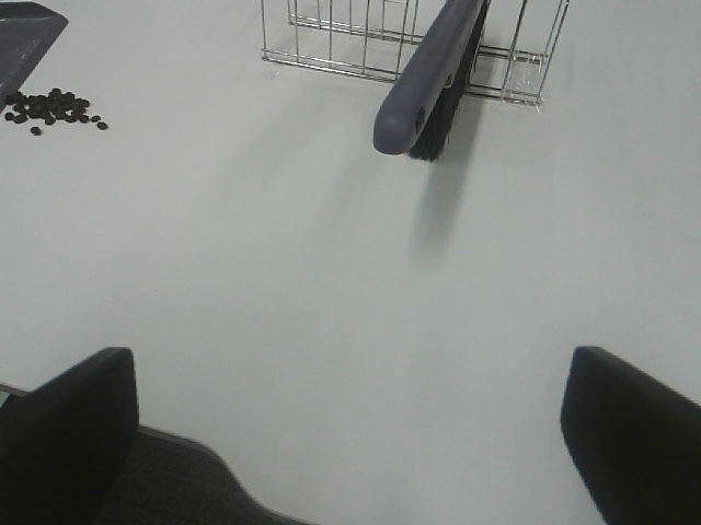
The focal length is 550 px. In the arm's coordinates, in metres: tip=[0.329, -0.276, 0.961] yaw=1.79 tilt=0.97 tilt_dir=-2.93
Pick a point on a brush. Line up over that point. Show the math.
Brush: at (433, 71)
Where the gripper would land: below the image
Gap right in the image ≈ 0.062 m
Gap up in the image ≈ 0.268 m
Image right, in the arm's axes = (cos(yaw), sin(yaw)) = (cos(1.79), sin(1.79)) = (-0.217, 0.976)
Image up, in the arm's axes = (-sin(yaw), cos(yaw)) = (-0.976, -0.217)
Move = gap right * image right + gap up * image up = 0.062 * (-0.217, 0.976) + 0.268 * (-0.976, -0.217) = (-0.275, 0.002) m
New position = tip + move = (0.329, -0.276) + (-0.275, 0.002) = (0.054, -0.274) m
Distance to move = sqrt((-0.275)^2 + 0.002^2) = 0.275 m
Lined up to begin with (within 0.02 m)? 0.275 >= 0.02, so no
